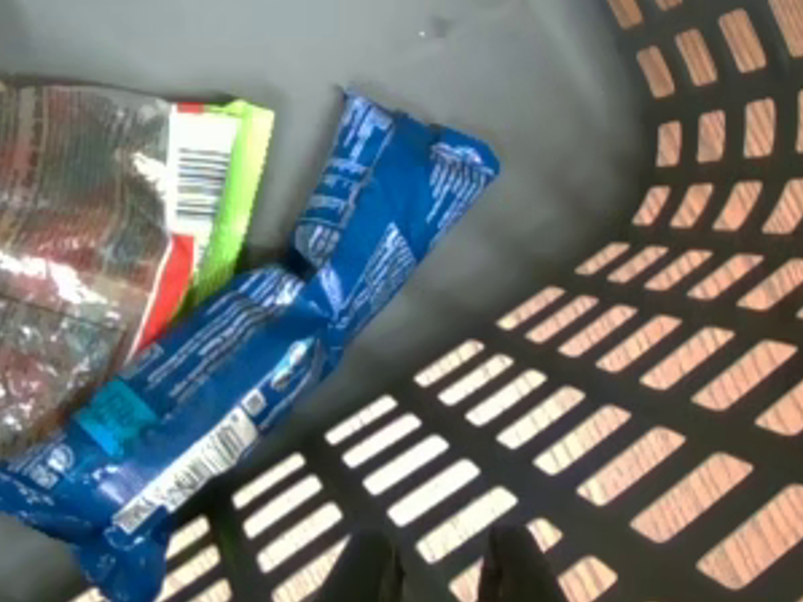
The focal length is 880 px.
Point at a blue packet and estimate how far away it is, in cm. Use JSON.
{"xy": [98, 487], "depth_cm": 24.4}
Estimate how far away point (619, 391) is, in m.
0.233
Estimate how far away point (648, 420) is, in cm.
21.3
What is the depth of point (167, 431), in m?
0.251
